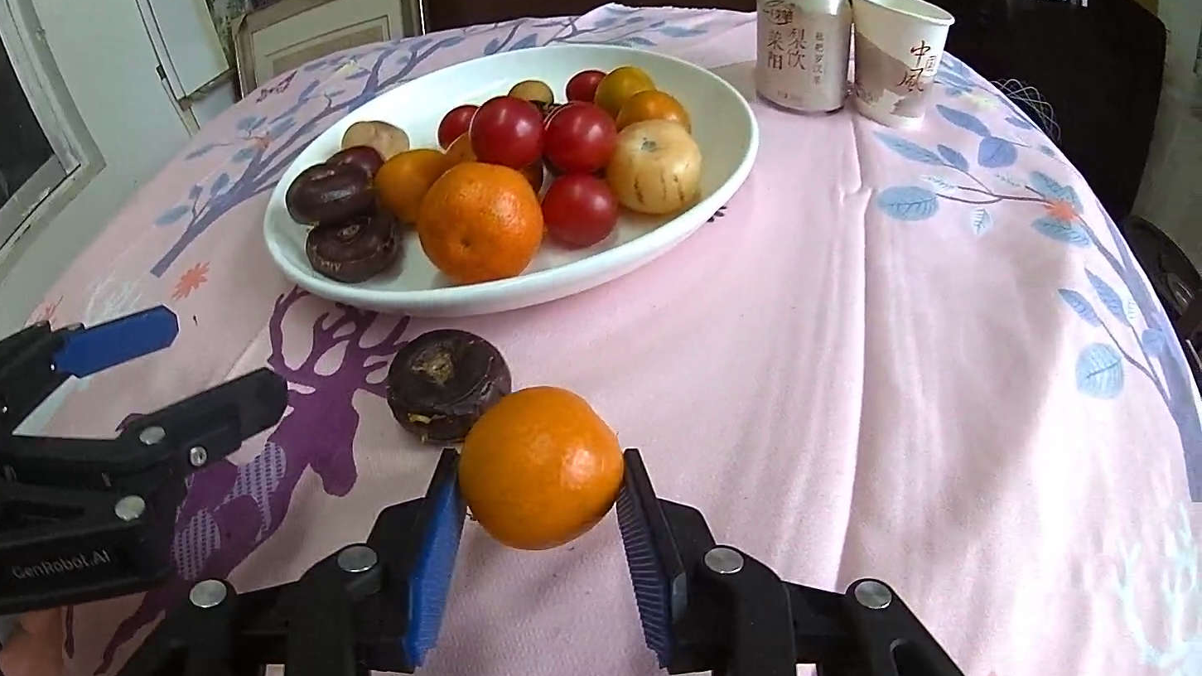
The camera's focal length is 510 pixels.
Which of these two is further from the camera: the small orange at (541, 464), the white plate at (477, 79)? The white plate.
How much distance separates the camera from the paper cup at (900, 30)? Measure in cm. 20.3 cm.
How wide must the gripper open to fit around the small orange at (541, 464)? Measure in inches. 1.4 in.
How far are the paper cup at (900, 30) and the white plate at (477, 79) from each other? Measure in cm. 28.5 cm.
